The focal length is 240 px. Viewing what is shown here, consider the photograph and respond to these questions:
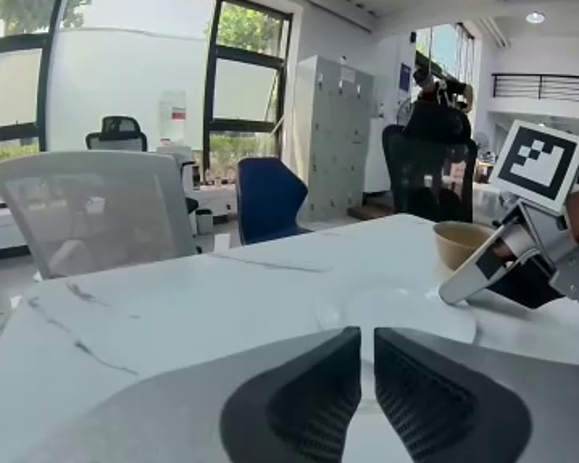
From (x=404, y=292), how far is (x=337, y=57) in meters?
3.485

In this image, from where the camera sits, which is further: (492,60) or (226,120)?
(492,60)

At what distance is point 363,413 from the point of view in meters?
0.132

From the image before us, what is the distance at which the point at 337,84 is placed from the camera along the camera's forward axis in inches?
95.31

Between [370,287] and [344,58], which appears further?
[344,58]

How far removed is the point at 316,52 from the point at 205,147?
1.778 meters

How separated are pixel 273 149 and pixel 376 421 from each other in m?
3.267

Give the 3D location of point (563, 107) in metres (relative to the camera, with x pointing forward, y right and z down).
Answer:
(2.370, 5.088, -2.401)

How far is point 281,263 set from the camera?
0.330m

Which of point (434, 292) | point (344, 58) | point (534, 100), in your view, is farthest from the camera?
point (534, 100)

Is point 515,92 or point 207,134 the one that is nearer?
point 207,134

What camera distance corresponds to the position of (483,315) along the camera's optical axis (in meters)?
0.193

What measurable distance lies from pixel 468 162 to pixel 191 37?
9.638 feet

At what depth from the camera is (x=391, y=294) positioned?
0.249m

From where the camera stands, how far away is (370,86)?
2.629 metres

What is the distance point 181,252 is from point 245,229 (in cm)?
56.6

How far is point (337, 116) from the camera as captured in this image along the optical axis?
8.385ft

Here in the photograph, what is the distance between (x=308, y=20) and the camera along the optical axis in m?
2.415

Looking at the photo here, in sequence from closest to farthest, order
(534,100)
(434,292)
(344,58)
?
(434,292)
(344,58)
(534,100)

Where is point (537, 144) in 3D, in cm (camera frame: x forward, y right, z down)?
(11.7, 18.7, -6.7)

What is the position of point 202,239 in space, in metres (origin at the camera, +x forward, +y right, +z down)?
(2.356, -0.818, 0.080)

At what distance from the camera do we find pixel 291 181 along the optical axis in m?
1.313

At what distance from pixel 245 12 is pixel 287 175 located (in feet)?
8.412
